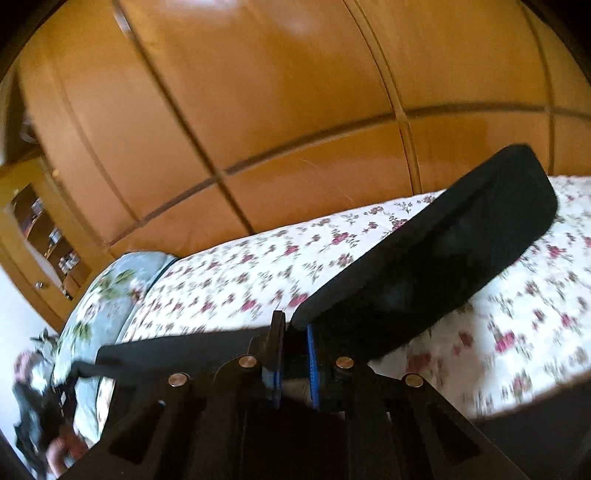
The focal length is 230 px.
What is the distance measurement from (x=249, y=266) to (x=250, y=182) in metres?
0.176

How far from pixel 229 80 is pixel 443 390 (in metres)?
0.535

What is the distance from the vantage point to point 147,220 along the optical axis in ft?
1.972

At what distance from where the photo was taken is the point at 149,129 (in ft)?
1.266

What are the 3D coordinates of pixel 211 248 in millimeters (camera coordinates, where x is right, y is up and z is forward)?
(-230, 23, 614)

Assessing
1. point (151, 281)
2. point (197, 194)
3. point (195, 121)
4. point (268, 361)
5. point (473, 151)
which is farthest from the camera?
point (151, 281)

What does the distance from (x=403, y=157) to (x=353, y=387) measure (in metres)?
0.400

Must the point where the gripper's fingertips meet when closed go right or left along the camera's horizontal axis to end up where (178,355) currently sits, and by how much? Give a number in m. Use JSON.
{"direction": "left", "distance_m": 0.142}

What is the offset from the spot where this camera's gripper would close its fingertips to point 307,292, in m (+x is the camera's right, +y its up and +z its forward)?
(0.021, -0.019, 0.218)

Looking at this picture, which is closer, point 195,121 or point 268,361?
point 268,361

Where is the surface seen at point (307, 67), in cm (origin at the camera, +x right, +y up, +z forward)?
(2.3, 30.4, 27.2)

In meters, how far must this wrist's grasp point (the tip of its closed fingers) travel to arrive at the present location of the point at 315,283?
0.227

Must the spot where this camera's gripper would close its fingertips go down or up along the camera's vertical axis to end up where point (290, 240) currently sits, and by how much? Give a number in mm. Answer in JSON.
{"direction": "up", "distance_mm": 69}

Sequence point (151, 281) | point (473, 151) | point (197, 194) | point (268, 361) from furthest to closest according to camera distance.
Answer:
1. point (151, 281)
2. point (197, 194)
3. point (473, 151)
4. point (268, 361)

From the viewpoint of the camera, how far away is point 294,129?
358 mm

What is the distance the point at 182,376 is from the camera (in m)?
0.064

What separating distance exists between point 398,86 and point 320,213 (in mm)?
302

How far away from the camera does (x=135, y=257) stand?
0.665 m

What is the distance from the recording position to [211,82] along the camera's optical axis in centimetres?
30.6

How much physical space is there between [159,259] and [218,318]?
0.415 meters

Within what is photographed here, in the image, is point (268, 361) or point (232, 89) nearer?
point (268, 361)

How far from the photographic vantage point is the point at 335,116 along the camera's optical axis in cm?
32.7

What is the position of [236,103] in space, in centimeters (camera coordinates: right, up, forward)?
(-10.3, 27.8, 33.6)

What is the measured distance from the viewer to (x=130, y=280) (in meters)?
0.578

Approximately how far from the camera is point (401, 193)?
39.4cm

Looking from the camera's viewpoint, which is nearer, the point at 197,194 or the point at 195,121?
the point at 195,121

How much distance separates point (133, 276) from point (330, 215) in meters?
0.612
